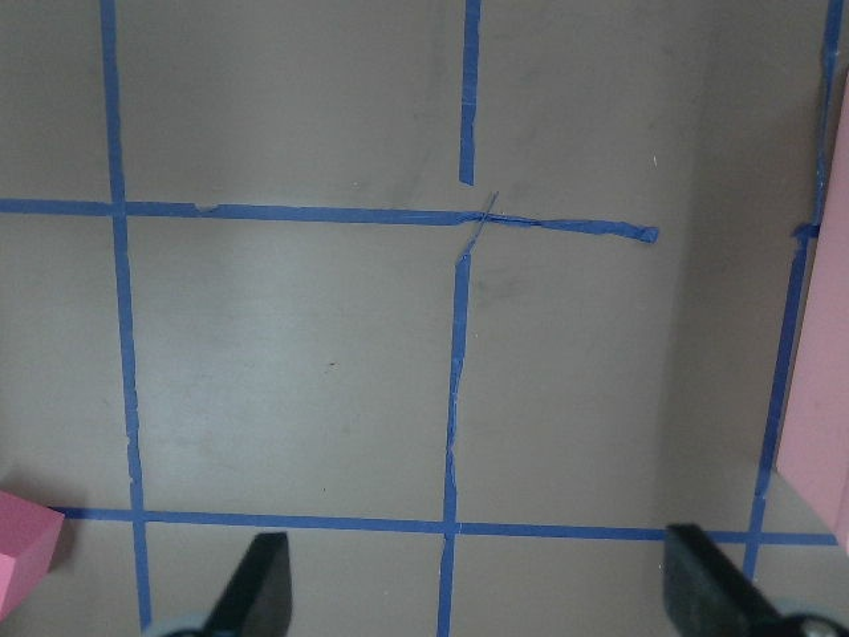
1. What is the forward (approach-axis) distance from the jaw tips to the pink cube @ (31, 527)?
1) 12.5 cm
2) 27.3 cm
2
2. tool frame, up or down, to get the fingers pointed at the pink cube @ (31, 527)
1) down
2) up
1
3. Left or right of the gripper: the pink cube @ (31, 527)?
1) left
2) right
1
